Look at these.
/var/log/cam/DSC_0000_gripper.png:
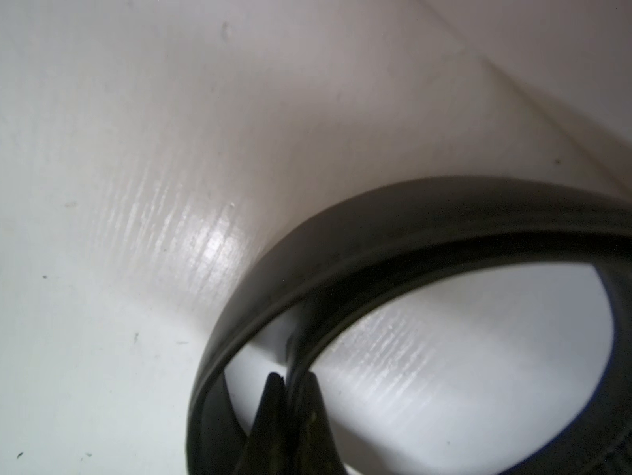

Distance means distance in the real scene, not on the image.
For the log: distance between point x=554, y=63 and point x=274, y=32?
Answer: 6.7 centimeters.
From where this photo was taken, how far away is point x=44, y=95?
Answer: 6.3 centimeters.
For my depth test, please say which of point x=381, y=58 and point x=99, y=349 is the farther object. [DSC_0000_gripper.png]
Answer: Point x=99, y=349.
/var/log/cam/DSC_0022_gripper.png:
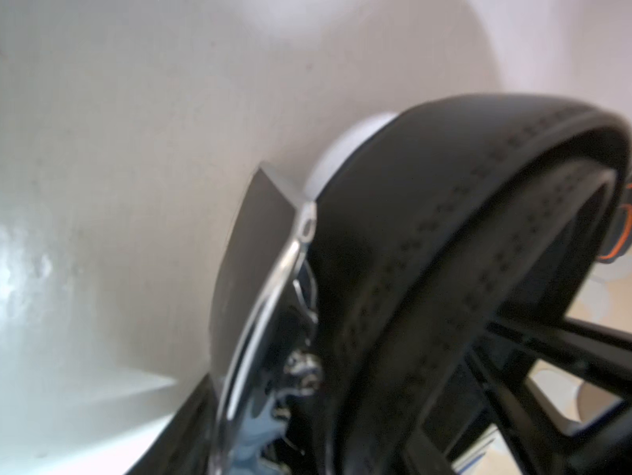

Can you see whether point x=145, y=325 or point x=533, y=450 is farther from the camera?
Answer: Point x=533, y=450.
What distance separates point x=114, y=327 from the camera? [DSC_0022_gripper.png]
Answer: 6.5 centimeters.
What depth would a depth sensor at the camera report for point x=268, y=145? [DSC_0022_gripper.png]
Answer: 6.9 centimeters.
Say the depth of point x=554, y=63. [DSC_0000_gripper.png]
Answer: 6.9 centimeters.
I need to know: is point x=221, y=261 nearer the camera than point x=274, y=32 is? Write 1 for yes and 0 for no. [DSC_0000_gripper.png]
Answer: 0
